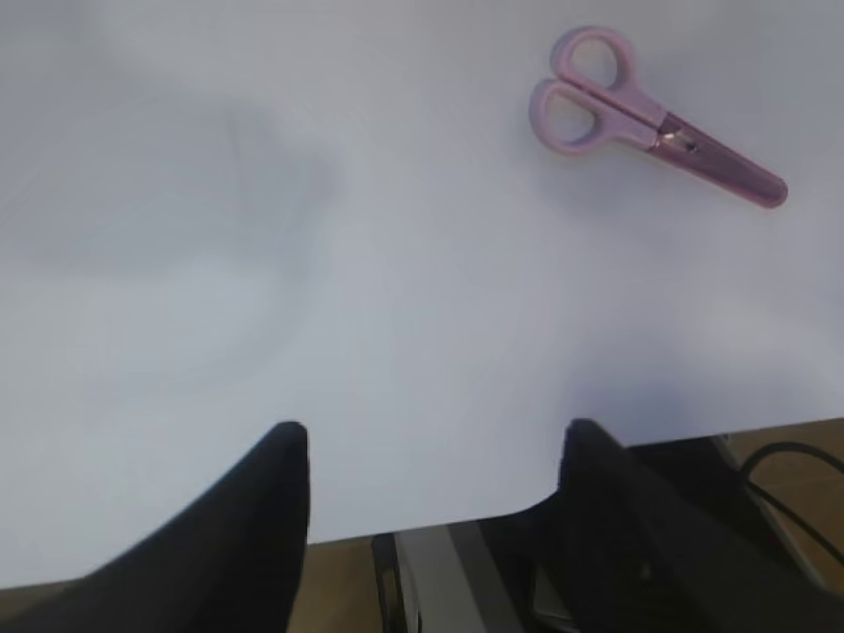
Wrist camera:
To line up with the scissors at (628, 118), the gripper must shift right.
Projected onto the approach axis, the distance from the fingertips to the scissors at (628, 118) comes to 19.2 centimeters.
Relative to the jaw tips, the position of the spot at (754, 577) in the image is lower.
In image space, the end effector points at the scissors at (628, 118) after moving up.
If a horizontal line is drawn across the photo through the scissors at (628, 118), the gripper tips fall below it.
